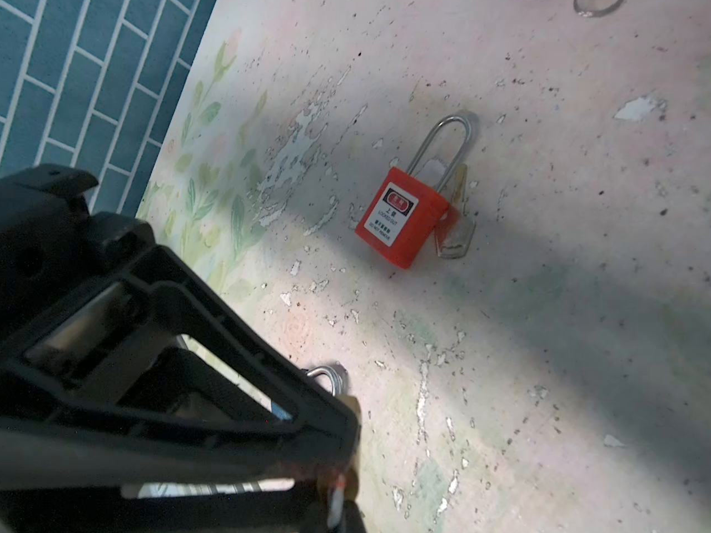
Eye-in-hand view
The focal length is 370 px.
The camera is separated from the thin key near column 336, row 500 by 8.5 centimetres.
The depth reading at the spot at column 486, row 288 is 20.7 centimetres.
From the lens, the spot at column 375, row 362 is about 23.7 centimetres away.
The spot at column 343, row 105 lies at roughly 32.0 centimetres from the camera.
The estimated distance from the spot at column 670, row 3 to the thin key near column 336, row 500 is 24.1 centimetres.
